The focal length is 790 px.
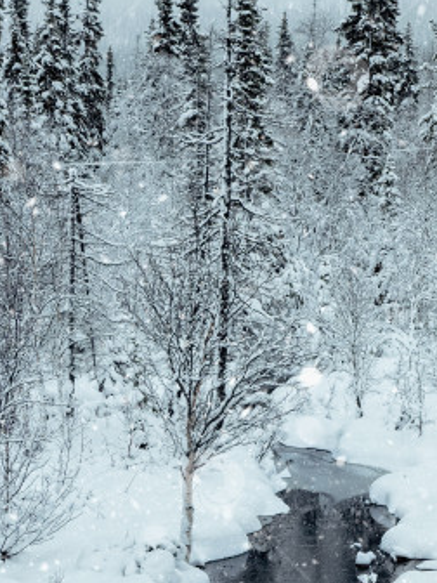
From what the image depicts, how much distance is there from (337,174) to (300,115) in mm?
10280

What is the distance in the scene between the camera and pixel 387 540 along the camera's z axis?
652 inches

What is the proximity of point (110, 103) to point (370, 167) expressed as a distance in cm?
2610

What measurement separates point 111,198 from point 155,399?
22.0 meters

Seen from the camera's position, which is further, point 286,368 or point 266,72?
point 266,72

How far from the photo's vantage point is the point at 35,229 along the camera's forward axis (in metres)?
27.0

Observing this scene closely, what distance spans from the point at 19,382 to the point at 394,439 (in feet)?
41.2

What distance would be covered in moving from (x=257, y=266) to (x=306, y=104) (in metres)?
21.2

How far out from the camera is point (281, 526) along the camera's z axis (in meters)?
18.2

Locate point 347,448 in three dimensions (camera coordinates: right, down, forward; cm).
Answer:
(394, 479, 2372)

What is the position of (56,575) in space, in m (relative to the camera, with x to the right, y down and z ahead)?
(-2.88, 5.05, 14.13)

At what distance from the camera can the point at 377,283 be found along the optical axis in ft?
103

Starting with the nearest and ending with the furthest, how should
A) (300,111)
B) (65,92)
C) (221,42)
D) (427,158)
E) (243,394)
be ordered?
1. (243,394)
2. (221,42)
3. (65,92)
4. (427,158)
5. (300,111)

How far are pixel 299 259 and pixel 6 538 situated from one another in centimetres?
1851

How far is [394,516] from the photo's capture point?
60.3 ft

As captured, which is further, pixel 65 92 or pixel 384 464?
pixel 65 92

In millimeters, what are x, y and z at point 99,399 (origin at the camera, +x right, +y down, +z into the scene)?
(-3784, 3514, 25940)

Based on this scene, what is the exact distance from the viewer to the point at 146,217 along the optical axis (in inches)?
1517

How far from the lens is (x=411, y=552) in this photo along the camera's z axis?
15.9 metres

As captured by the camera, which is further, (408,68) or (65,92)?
(408,68)

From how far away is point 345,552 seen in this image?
1644 centimetres

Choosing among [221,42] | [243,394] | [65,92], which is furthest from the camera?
[65,92]

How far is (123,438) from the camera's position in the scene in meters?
22.8
